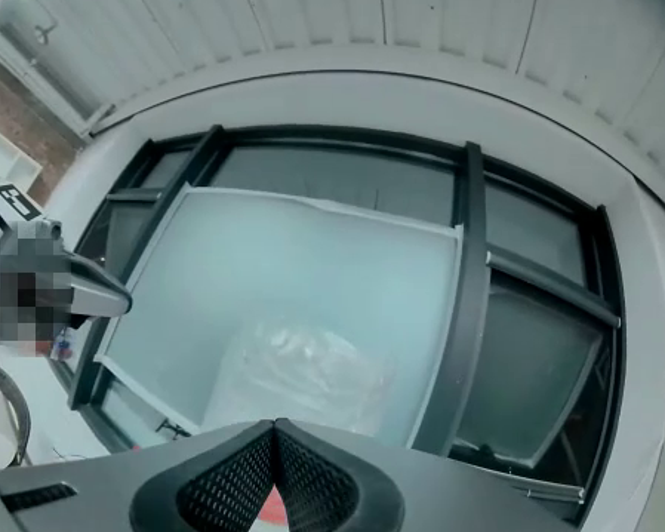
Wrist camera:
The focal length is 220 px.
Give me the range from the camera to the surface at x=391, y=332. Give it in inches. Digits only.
32.8
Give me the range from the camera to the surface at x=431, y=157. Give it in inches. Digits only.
49.6
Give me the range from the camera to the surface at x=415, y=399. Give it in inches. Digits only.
28.5
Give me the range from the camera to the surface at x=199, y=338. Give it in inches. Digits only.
33.5
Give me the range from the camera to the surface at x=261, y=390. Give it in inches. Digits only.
10.1
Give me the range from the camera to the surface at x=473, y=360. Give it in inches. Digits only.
27.3
